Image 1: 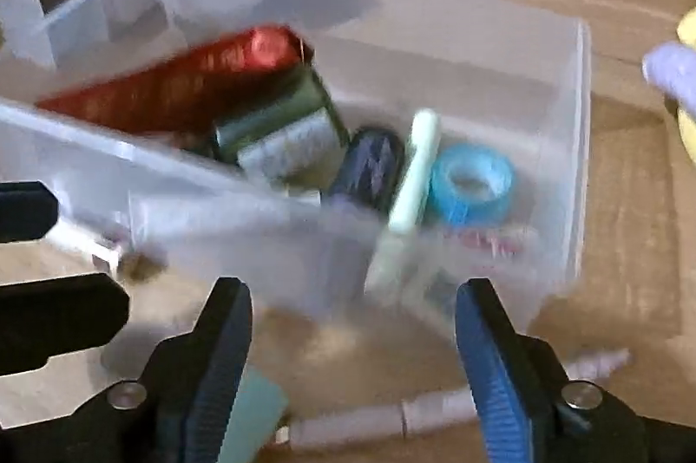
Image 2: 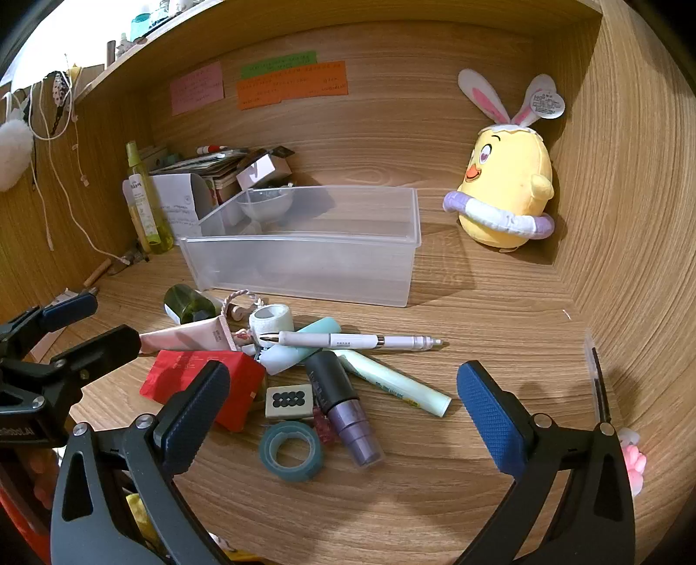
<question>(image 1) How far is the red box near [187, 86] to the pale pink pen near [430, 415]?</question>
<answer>Estimated: 0.169 m.</answer>
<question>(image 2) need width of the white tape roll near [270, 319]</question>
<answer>I'd put it at 0.037 m.</answer>
